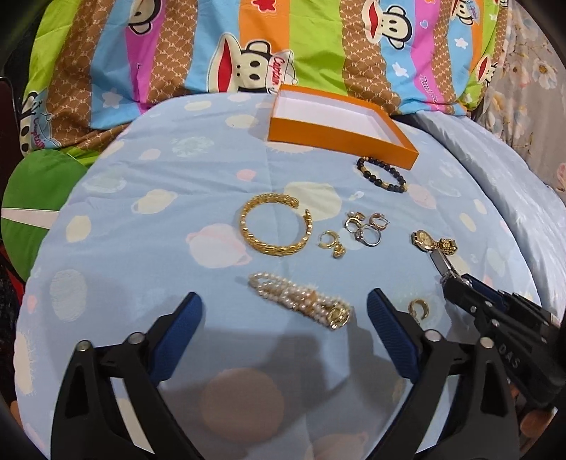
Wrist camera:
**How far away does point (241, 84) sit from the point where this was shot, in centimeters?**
41.1 cm

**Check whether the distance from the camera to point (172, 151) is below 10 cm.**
no

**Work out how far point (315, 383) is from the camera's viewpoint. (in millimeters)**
103 mm

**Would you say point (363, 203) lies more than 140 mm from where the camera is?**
yes

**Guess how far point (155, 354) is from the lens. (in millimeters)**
61 mm

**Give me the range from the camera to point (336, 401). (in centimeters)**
9.5 cm

